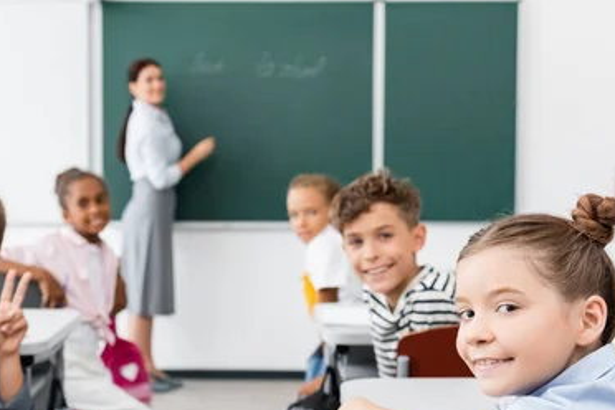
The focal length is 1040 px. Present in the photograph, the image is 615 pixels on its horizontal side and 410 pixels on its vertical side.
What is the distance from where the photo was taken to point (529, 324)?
128 cm

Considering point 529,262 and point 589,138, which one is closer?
point 529,262

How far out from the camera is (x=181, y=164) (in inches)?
213

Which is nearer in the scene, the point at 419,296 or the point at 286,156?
the point at 419,296

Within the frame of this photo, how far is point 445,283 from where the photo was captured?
250 centimetres

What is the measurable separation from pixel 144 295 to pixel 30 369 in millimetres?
2952

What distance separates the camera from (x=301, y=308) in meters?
5.69

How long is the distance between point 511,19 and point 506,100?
43 centimetres

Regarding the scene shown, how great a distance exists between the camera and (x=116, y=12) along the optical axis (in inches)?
218

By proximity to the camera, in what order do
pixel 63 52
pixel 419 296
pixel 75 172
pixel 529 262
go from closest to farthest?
1. pixel 529 262
2. pixel 419 296
3. pixel 75 172
4. pixel 63 52

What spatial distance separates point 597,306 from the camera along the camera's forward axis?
4.29 ft

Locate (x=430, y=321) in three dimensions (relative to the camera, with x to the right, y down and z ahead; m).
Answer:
(0.29, 0.27, 2.44)

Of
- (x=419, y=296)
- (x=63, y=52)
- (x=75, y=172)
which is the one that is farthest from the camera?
(x=63, y=52)

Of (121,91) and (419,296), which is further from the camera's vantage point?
(121,91)

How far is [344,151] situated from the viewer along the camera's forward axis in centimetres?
560

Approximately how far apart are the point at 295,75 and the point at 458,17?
92cm

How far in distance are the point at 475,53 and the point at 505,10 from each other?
0.90 feet

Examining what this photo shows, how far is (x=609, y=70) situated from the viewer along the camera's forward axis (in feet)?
18.6

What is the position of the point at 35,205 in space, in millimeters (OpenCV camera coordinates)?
(-1460, 4, 5536)

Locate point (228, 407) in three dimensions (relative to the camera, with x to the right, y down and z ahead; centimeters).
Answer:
(-38, 99, 502)

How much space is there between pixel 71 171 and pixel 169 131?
1.67m

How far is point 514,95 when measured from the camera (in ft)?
18.4

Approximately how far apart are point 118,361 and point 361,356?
0.91 meters
